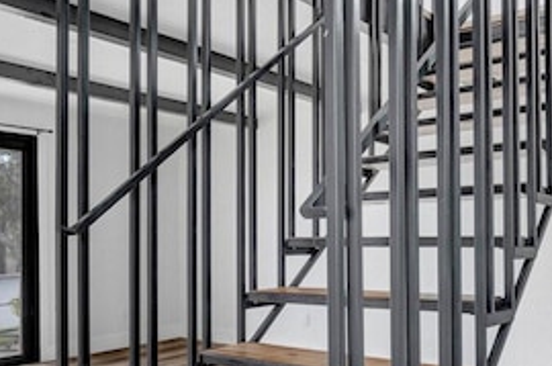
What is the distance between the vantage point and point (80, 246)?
172 centimetres

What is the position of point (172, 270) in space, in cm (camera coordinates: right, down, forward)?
(-114, 101, 715)

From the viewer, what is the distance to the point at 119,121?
667 centimetres

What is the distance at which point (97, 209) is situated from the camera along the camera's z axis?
5.49ft

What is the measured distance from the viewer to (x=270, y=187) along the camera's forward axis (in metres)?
6.49

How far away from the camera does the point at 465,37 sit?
3.47m

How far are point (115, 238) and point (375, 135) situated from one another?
4.35 m

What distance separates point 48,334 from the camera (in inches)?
235

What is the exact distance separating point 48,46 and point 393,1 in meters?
3.64

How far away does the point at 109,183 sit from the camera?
6.60 m

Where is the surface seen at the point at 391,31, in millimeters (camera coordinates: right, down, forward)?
(244, -312, 1319)

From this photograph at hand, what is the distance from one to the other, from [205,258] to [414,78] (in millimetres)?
1025

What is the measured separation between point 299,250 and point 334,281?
112 centimetres

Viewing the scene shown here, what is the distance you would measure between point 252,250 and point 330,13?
136 cm

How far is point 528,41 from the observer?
2152 millimetres

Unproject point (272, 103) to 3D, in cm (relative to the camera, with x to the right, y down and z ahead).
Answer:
(-1, -77, 628)

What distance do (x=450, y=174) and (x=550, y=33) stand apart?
1139mm

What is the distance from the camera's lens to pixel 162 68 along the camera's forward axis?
5.11 m
